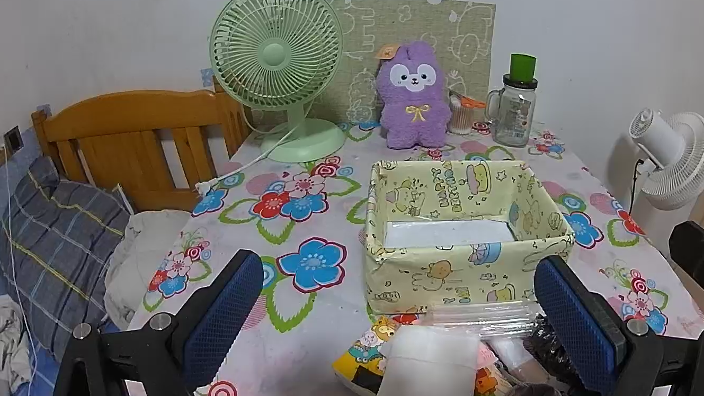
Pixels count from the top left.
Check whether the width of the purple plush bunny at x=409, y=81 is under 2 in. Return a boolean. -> False
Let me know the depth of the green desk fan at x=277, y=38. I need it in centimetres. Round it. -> 43 cm
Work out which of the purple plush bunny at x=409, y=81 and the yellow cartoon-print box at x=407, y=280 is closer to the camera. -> The yellow cartoon-print box
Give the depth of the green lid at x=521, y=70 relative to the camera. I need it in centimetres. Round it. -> 58 cm
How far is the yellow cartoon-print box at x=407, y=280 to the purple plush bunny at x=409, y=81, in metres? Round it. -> 0.43 m
